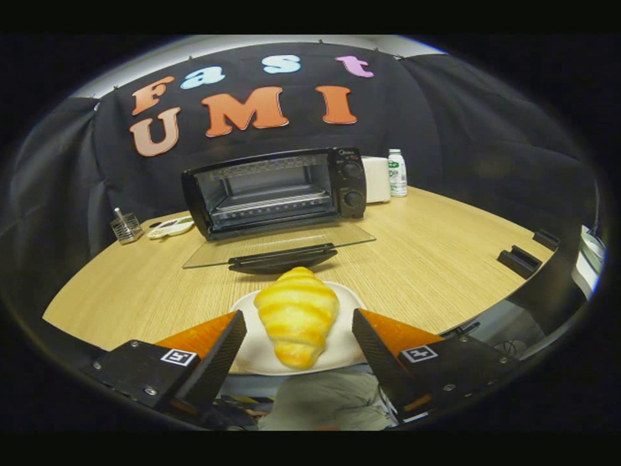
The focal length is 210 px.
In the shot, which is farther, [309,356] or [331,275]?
[331,275]

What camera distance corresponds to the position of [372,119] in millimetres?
782

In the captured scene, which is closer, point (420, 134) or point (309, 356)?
point (309, 356)

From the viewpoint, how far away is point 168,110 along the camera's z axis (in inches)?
24.13

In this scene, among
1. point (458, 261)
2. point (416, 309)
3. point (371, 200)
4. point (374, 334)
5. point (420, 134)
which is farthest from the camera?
point (420, 134)

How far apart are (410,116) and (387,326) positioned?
109.4 centimetres

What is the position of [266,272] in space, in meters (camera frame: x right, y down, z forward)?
(-0.057, 0.059, 0.261)

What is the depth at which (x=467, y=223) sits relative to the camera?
1.302ft

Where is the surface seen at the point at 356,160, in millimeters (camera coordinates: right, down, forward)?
(90, -162, 376)

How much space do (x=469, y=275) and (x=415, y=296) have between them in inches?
4.22

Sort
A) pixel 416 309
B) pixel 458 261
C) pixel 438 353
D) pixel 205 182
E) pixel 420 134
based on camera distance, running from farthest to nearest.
pixel 420 134 → pixel 205 182 → pixel 458 261 → pixel 416 309 → pixel 438 353

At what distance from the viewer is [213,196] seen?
17.06 inches

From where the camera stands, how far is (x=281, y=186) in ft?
1.850

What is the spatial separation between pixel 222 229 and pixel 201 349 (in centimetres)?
36.2

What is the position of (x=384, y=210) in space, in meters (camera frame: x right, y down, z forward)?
(0.199, -0.071, 0.533)

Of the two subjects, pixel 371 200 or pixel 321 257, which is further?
pixel 371 200

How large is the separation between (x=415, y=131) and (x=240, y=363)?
1.146 metres

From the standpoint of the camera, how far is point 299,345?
5.19 inches

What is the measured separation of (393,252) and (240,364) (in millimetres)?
277

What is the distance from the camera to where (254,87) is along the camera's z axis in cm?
64.5

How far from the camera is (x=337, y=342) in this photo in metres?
0.152

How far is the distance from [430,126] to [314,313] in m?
1.167

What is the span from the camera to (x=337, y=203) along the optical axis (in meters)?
0.422
